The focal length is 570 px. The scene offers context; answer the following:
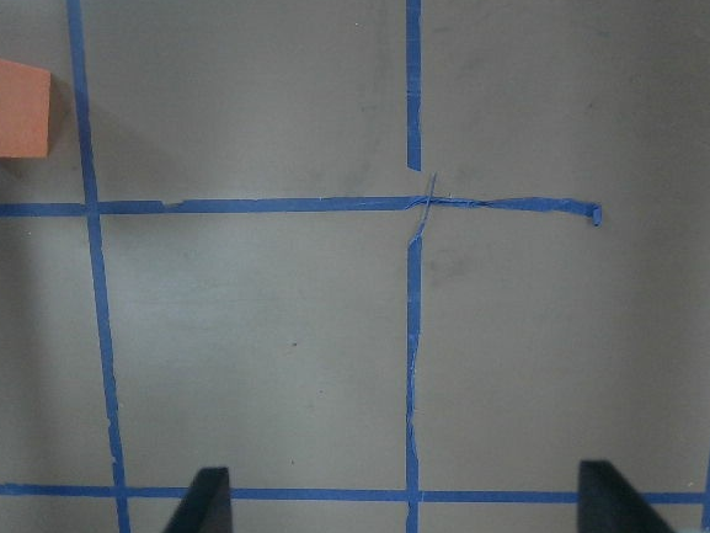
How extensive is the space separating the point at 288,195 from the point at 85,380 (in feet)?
0.741

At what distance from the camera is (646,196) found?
0.410 metres

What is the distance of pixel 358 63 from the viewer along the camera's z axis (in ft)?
1.325

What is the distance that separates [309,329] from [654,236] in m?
0.264

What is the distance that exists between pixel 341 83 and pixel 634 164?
0.217 metres

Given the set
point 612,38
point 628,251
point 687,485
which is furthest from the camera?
point 687,485

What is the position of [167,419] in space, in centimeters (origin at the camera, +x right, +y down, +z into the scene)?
(-15.2, 12.4, 46.4)

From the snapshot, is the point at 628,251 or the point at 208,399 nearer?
the point at 628,251

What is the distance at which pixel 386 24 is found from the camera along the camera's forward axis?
398mm

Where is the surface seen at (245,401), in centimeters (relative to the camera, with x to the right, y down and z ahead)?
(-8.8, 10.9, 45.7)

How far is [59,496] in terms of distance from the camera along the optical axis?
48.3 centimetres

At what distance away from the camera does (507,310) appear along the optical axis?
1.417 ft

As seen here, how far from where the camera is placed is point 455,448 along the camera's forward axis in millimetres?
455

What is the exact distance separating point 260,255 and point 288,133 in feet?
0.305

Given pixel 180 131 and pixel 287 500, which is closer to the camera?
pixel 180 131

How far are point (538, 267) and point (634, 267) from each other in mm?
70

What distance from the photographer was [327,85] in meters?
0.408

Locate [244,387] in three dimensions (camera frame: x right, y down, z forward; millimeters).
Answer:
(-88, 96, 455)

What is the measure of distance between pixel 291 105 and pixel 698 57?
0.284 metres

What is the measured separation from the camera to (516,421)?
44.8 cm

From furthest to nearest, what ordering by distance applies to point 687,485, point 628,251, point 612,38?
point 687,485
point 628,251
point 612,38

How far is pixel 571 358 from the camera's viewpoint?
1.431ft

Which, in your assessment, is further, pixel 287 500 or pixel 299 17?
pixel 287 500
